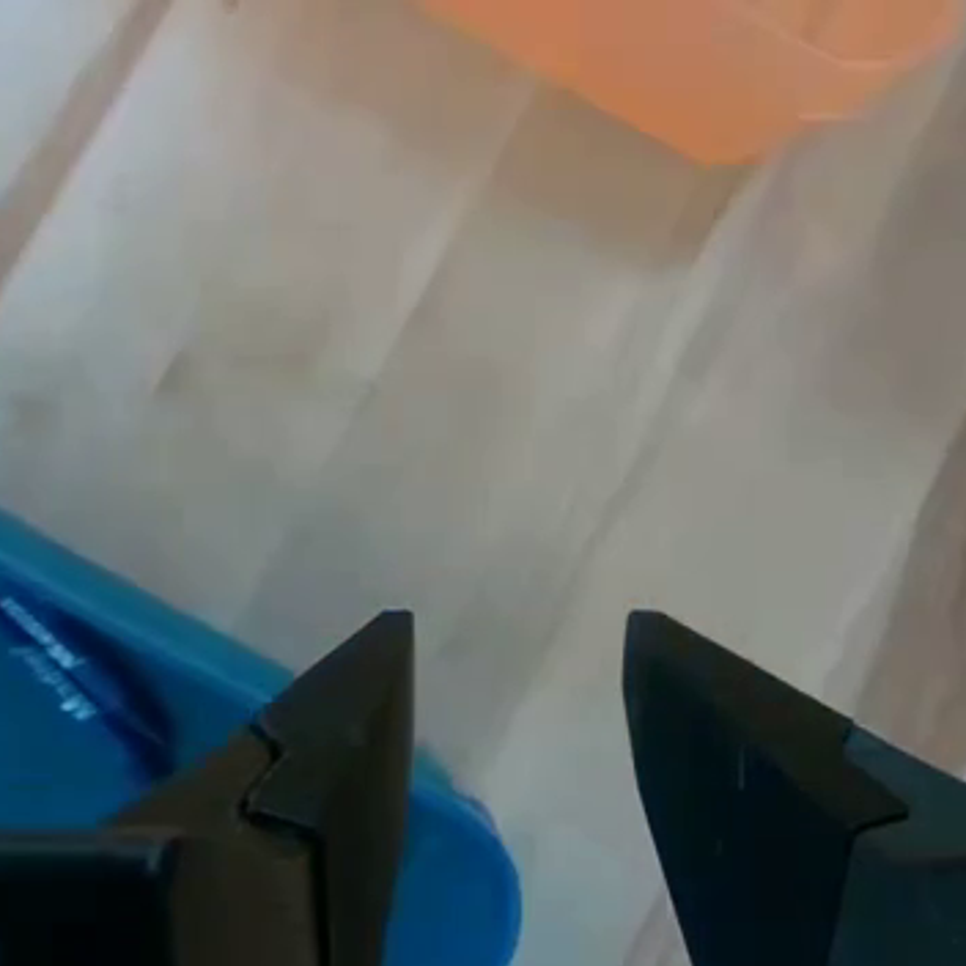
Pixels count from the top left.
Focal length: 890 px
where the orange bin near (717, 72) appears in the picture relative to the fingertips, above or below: Above.
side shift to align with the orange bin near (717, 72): Right 0.043 metres.
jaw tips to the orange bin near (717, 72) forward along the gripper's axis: 0.103 metres.
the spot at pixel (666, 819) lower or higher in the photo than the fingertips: Lower.
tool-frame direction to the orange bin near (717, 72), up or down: Up.
